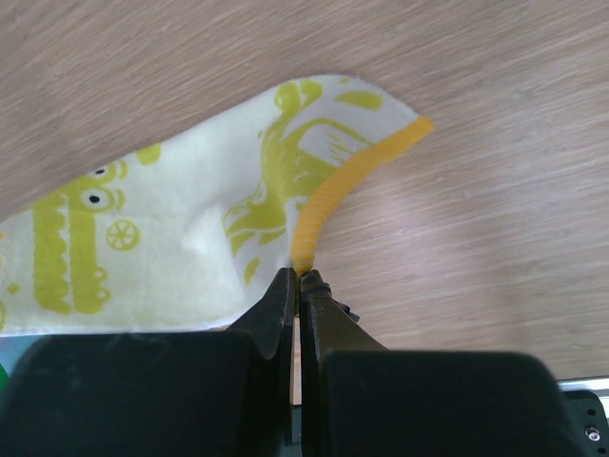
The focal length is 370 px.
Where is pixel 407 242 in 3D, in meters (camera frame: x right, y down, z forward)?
(0.096, 0.013, 0.351)

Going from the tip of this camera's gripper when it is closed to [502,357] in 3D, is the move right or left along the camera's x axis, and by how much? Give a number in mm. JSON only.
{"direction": "right", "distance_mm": 20}

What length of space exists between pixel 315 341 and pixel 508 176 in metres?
0.296

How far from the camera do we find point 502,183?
0.313 m

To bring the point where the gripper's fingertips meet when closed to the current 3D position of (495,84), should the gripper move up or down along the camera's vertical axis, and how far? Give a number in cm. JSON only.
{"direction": "up", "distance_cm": 13.3}

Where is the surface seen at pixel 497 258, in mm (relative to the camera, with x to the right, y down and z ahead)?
(170, 27, 330)

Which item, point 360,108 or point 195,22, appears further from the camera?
point 195,22

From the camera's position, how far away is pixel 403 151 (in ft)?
1.083

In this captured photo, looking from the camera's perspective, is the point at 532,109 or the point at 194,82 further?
the point at 194,82

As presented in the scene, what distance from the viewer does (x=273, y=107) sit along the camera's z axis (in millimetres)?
351

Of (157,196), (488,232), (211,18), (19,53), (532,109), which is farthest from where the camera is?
(19,53)

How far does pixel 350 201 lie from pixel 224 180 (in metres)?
0.131

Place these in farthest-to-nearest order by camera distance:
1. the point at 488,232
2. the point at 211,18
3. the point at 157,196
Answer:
the point at 157,196 > the point at 211,18 > the point at 488,232

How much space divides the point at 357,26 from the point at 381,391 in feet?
1.122

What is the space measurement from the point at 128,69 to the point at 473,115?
349mm

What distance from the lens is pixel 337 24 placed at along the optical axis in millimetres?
320

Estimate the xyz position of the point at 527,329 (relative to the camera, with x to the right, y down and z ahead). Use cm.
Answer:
(20.3, 9.3, 33.8)

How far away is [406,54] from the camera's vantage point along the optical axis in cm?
31.0

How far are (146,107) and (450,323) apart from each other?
38.7cm

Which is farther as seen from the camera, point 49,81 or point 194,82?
point 49,81

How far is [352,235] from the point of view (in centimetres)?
36.6

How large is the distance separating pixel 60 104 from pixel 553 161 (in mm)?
519

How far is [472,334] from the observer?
35.5cm

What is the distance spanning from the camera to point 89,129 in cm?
43.3

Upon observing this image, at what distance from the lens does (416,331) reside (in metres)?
0.372

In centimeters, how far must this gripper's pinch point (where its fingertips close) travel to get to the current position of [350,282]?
23.9

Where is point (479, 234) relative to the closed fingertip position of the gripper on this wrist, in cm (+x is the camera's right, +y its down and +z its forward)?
(15.6, -1.2, 18.0)
